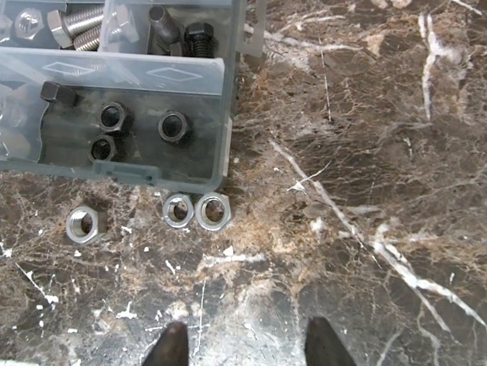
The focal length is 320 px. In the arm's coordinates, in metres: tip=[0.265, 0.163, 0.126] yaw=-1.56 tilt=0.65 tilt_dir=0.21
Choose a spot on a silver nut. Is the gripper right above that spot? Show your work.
Silver nut: pixel (203, 205)
Where the gripper would land: (271, 270)
Offset right in the image: about -0.045 m
Offset up in the image: about 0.039 m
Image right, in the arm's axes = (cos(yaw), sin(yaw)) = (cos(-1.56), sin(-1.56)) = (0.011, -1.000)
Image up, in the arm's axes = (-sin(yaw), cos(yaw)) = (1.000, 0.011)
Move = offset right * image right + offset up * image up = -0.045 * (0.011, -1.000) + 0.039 * (1.000, 0.011) = (0.039, 0.045) m
New position = tip + move = (0.265, 0.163) + (0.039, 0.045) = (0.304, 0.208) m
Distance to move = sqrt(0.039^2 + 0.045^2) = 0.060 m
Lined up (within 0.02 m)? 0.060 >= 0.02, so no
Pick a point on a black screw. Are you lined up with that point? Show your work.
Black screw: pixel (200, 30)
Where the gripper would land: (271, 270)
Offset right in the image: about -0.044 m
Offset up in the image: about 0.150 m
Image right, in the arm's axes = (cos(yaw), sin(yaw)) = (cos(-1.56), sin(-1.56)) = (0.011, -1.000)
Image up, in the arm's axes = (-sin(yaw), cos(yaw)) = (1.000, 0.011)
Move = offset right * image right + offset up * image up = -0.044 * (0.011, -1.000) + 0.150 * (1.000, 0.011) = (0.150, 0.046) m
New position = tip + move = (0.265, 0.163) + (0.150, 0.046) = (0.415, 0.209) m
Distance to move = sqrt(0.150^2 + 0.046^2) = 0.157 m
Lined up (within 0.02 m)? 0.157 >= 0.02, so no
